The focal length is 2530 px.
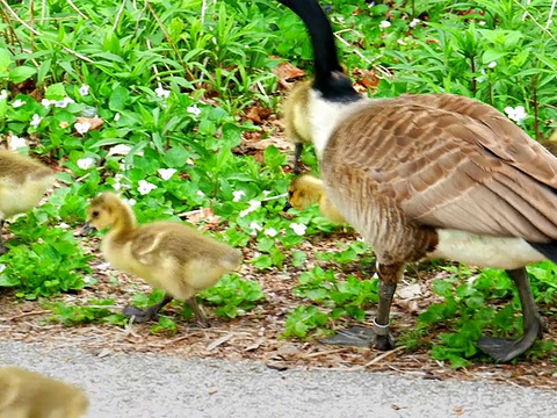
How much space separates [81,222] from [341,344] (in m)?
3.01

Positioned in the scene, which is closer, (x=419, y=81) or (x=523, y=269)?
(x=523, y=269)

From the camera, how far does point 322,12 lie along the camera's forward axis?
1270cm

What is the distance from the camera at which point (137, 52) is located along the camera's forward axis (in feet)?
55.1

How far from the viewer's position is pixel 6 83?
16.7 meters

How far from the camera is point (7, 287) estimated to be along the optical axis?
12663 mm

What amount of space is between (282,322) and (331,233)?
226 centimetres

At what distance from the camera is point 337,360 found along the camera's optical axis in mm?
11357

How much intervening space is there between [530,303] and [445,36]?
5750 millimetres

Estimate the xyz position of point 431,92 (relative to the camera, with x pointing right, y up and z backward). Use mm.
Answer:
(982, 750, -16287)

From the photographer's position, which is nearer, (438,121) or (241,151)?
(438,121)

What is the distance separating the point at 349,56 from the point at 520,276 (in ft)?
23.4

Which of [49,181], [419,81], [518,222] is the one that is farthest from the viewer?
[419,81]

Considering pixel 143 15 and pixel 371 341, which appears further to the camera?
pixel 143 15

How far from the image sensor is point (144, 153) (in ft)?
49.8

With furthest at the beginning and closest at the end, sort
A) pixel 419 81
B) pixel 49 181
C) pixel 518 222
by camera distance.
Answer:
1. pixel 419 81
2. pixel 49 181
3. pixel 518 222

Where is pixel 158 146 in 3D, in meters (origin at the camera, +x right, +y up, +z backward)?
(-0.72, 0.37, -15.18)

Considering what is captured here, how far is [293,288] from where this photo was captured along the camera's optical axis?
42.6 feet

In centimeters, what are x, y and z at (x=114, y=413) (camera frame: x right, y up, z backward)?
(-66, -82, -1012)

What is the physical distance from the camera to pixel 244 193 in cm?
1502

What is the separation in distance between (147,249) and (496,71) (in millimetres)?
4744

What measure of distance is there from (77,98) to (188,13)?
190cm

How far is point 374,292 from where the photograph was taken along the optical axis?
499 inches
